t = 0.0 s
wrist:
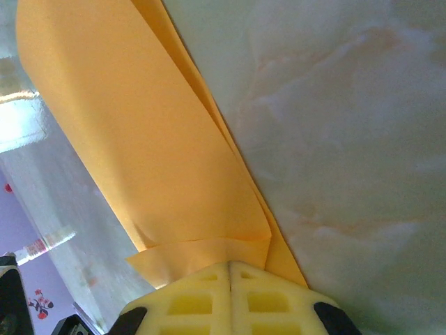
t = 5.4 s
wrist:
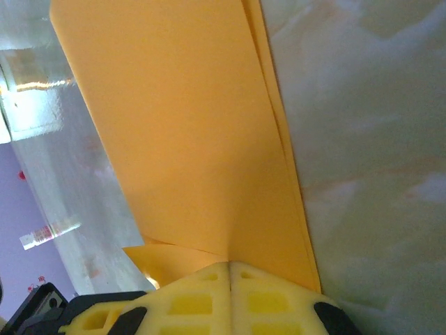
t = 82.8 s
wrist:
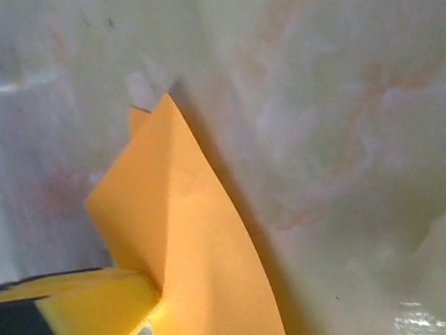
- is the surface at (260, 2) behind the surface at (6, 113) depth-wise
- no
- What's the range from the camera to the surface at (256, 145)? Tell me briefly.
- About 119 mm from the camera.
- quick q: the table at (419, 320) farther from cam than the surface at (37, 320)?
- no
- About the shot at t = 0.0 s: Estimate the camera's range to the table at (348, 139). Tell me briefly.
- 50 mm.
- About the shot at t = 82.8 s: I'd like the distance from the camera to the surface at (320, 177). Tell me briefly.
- Maybe 105 mm.
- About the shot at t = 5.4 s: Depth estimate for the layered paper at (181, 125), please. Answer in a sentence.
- I'd say 82 mm.
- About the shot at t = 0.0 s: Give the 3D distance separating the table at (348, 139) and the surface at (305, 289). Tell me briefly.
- Looks like 41 mm.
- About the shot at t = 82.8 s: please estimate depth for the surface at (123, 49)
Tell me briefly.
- Approximately 154 mm.
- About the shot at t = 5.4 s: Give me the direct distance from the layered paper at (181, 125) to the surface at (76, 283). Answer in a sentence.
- They're about 594 mm apart.
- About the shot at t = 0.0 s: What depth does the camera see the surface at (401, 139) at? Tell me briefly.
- Maybe 44 mm.
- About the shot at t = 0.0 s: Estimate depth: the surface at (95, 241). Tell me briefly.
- About 224 mm from the camera.
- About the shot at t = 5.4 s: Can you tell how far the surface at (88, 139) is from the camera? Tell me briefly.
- Depth: 165 mm.
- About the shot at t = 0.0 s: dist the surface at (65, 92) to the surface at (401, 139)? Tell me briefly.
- Just about 134 mm.
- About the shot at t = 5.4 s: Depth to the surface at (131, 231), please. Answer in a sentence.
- The depth is 163 mm.
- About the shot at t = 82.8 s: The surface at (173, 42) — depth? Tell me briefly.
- 133 mm, roughly.
